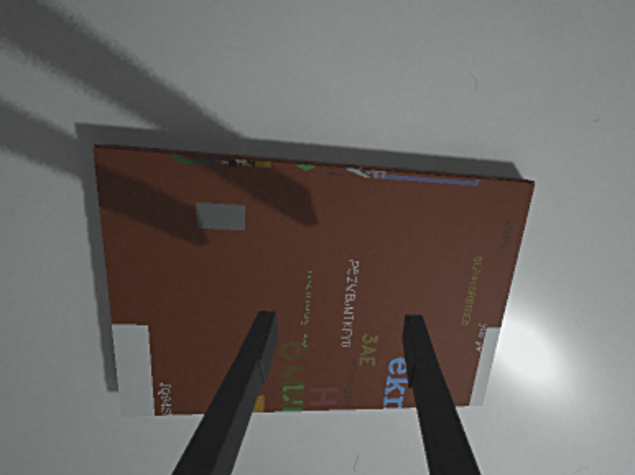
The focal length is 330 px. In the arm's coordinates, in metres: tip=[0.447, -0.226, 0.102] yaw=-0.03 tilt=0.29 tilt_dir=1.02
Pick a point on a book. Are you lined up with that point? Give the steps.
Book: pixel (303, 267)
Where the gripper would land: (333, 283)
Gap right in the image ≈ -0.014 m
Gap up in the image ≈ 0.009 m
Image right, in the arm's axes = (cos(yaw), sin(yaw)) = (cos(-0.03), sin(-0.03)) = (1.000, -0.030)
Image up, in the arm's axes = (-sin(yaw), cos(yaw)) = (0.030, 1.000)
Move = gap right · image right + gap up · image up = -0.014 · (1.000, -0.030) + 0.009 · (0.030, 1.000) = (-0.014, 0.009) m
New position = tip + move = (0.447, -0.226) + (-0.014, 0.009) = (0.433, -0.217) m
Length of the move = √((-0.014)² + 0.009²) = 0.017 m
Lined up (within 0.02 m)? 0.017 < 0.02, so yes
